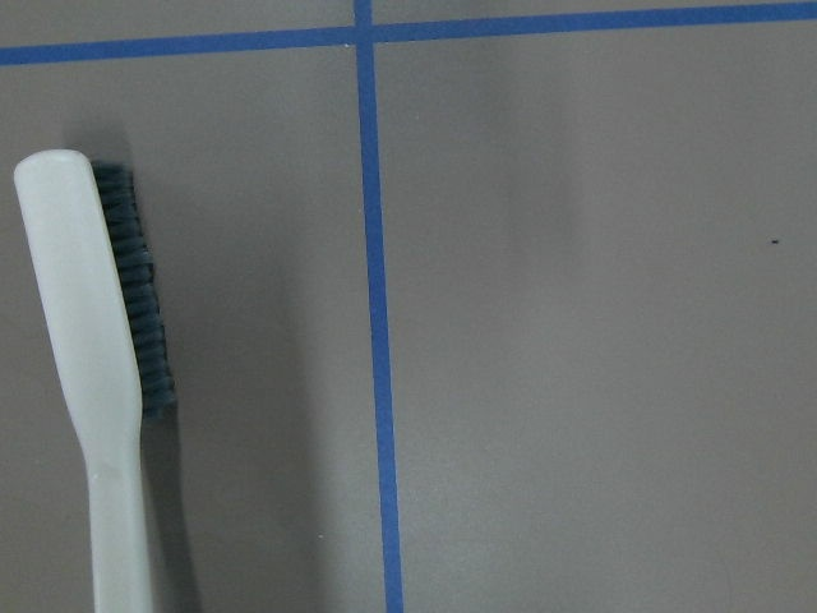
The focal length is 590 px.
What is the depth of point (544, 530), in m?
0.345
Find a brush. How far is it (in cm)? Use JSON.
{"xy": [92, 261], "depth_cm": 29.4}
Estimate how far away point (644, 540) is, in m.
0.345
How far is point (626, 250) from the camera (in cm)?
33.9
